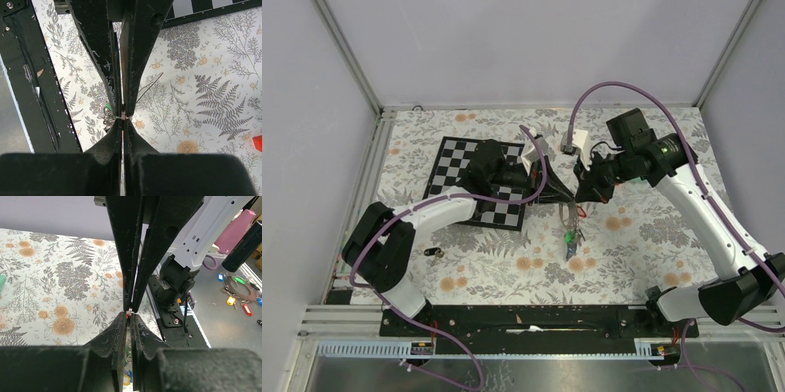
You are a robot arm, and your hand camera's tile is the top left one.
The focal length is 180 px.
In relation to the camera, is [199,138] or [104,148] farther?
[199,138]

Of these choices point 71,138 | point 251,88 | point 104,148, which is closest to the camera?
point 104,148

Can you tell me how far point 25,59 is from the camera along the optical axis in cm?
42.2

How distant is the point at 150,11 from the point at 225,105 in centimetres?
34.7

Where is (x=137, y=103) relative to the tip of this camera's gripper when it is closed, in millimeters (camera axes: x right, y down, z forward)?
(21, -7, 250)

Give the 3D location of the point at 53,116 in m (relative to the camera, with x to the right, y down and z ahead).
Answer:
(-0.189, 0.045, 0.423)

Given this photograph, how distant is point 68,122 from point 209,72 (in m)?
0.34

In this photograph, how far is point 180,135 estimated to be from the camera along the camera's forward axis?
393mm

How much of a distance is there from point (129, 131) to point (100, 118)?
1.025 feet

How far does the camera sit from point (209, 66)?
0.38 metres

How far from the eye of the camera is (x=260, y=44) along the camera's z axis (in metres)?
0.36

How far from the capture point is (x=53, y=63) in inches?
16.34

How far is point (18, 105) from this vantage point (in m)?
0.43

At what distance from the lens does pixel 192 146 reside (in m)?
0.39

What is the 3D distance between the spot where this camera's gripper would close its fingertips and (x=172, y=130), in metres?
0.27

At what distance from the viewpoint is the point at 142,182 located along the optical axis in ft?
0.10

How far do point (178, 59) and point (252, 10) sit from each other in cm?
16.9

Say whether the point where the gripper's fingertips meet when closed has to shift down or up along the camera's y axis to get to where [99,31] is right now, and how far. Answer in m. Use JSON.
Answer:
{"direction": "up", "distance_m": 0.057}

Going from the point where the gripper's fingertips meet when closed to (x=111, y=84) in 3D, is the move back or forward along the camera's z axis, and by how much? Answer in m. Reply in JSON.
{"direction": "back", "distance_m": 0.027}

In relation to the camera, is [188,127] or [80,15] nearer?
[80,15]

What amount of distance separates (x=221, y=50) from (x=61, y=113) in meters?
0.38

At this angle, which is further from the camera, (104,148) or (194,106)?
(194,106)

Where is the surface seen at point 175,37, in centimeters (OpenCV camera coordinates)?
(9.4, -13.0, 38.0)

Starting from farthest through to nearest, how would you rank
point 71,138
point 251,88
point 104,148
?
point 71,138, point 251,88, point 104,148

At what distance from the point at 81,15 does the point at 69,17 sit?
36.7 cm

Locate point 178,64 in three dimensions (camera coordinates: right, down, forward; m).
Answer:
(0.100, -0.071, 0.383)

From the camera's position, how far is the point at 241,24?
36.3cm
